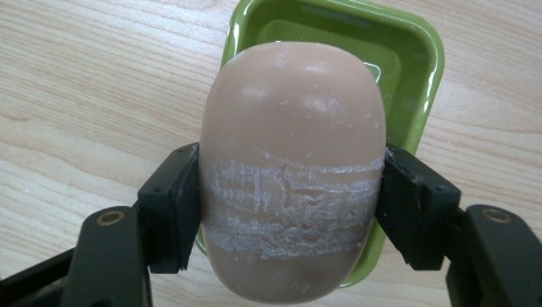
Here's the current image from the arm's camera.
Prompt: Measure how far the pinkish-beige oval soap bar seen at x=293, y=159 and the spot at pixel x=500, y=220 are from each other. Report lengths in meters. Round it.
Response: 0.05 m

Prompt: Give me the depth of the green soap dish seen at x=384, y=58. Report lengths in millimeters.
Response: 140 mm

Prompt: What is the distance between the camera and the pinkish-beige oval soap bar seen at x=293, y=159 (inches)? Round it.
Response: 3 in

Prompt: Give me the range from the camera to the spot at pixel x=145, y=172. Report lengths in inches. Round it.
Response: 6 in

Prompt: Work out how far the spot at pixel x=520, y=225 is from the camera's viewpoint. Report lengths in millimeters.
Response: 63 mm

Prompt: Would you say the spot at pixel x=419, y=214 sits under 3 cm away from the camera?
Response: no

